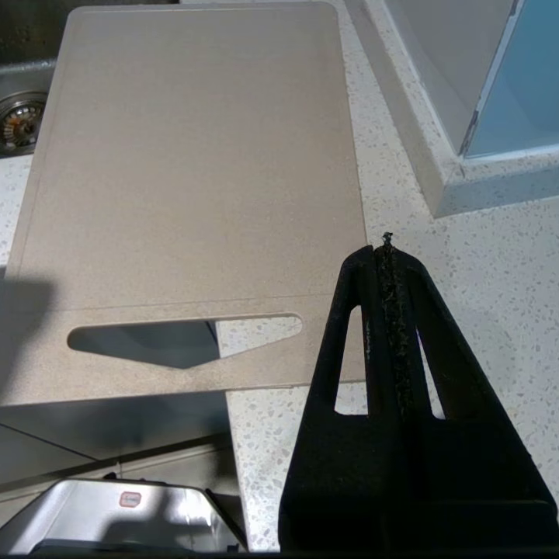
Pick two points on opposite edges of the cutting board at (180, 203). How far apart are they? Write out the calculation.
True size: about 25.5 cm
Edge pixels: (23, 206), (360, 201)
Size in pixels = sqrt((360 - 23)^2 + (206 - 201)^2) = 337 px
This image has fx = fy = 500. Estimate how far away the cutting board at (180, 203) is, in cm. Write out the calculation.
Depth = focal length * true size / size in pixels = 500 * 25.5 / 337 = 37.8 cm
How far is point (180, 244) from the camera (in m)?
0.36
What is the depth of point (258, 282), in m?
0.35
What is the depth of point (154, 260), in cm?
35.6
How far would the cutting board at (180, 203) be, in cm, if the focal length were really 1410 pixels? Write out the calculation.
Depth = focal length * true size / size in pixels = 1410 * 25.5 / 337 = 106.7 cm
